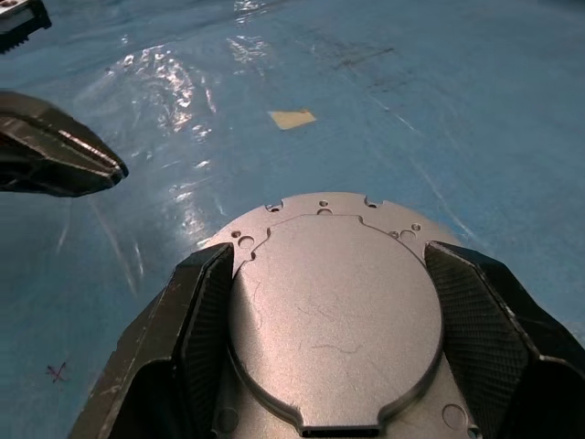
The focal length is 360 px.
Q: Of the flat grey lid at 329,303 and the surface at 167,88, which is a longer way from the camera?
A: the surface at 167,88
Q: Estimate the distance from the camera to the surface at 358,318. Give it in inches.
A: ~3.3in
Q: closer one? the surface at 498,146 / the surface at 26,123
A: the surface at 26,123
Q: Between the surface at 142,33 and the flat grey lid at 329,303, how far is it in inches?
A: ~17.7in
